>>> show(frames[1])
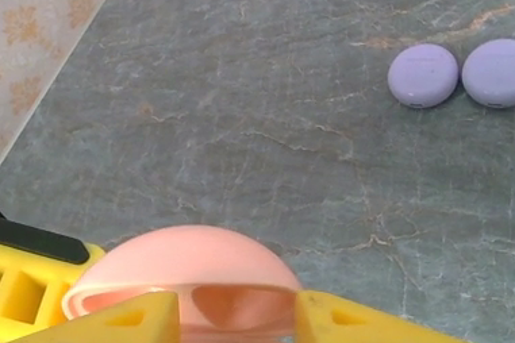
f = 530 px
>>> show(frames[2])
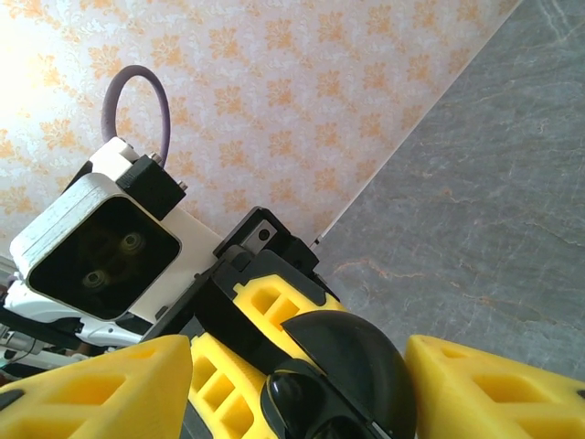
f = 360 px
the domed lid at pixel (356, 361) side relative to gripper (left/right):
Right.
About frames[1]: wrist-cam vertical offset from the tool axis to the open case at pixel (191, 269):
0.006 m up.
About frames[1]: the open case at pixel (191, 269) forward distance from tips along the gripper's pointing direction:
0.005 m.
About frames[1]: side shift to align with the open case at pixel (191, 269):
0.008 m to the left.
